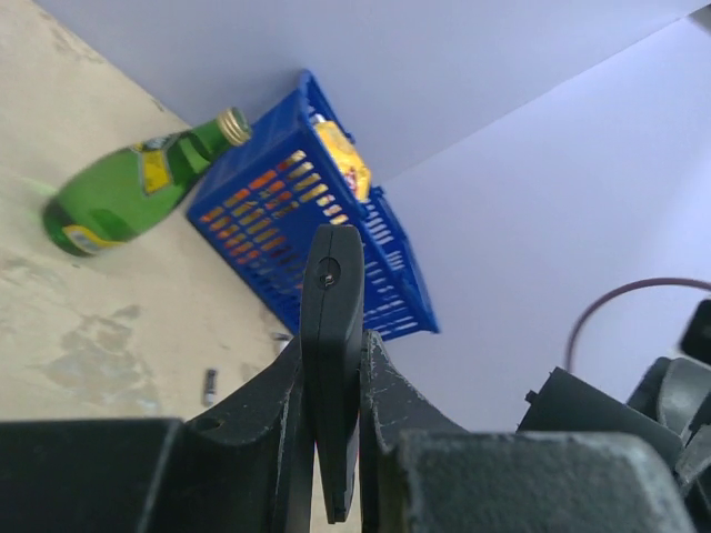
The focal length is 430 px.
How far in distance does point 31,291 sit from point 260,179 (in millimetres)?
270

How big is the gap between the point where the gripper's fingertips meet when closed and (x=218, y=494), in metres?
0.099

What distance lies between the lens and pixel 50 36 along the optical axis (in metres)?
0.474

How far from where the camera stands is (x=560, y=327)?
78.7 centimetres

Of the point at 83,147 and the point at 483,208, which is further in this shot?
the point at 483,208

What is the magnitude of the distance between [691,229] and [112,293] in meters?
0.889

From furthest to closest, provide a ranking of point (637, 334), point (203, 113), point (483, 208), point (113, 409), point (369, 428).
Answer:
point (483, 208), point (637, 334), point (203, 113), point (113, 409), point (369, 428)

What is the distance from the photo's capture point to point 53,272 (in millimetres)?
340

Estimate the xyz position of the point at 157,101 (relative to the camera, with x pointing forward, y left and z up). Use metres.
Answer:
(0.626, 0.300, 0.246)

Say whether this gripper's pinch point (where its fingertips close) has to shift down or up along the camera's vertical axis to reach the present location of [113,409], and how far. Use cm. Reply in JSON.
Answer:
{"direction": "down", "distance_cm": 8.4}

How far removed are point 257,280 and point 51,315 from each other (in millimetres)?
306

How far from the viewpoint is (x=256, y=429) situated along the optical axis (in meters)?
0.070

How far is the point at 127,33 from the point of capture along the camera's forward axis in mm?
542

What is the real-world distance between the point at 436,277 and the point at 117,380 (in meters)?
0.664

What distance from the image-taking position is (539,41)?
809 mm

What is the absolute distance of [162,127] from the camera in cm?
61.1

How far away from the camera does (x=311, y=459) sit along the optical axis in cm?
11.1

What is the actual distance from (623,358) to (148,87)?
86.6 centimetres

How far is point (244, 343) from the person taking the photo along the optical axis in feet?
1.799

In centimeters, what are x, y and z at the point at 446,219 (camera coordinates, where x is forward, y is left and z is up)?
(93.8, -18.1, 11.0)

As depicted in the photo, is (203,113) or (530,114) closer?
(203,113)

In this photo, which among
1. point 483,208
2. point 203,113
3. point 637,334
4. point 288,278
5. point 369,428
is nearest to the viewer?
point 369,428

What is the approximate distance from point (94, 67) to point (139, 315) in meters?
0.337

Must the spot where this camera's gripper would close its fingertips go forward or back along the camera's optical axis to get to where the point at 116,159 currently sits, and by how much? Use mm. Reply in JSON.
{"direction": "forward", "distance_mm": 185}

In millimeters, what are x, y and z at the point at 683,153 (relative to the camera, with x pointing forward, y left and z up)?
(795, -597, 216)

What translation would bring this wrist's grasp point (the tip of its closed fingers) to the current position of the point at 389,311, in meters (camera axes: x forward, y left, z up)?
(0.503, -0.048, -0.038)

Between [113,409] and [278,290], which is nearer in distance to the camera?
[113,409]
